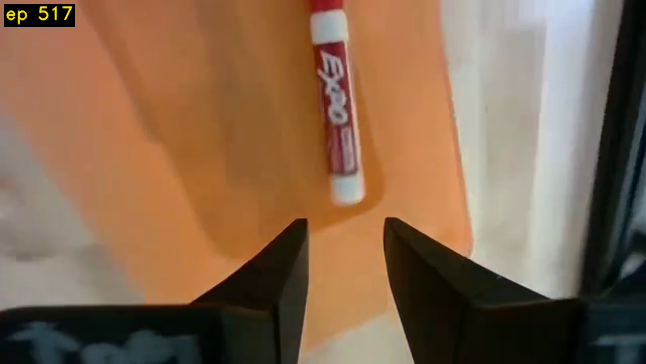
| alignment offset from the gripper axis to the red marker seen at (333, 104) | left: 0 centimeters, then up: 3 centimeters |
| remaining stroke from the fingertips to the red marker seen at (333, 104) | 6 centimeters |
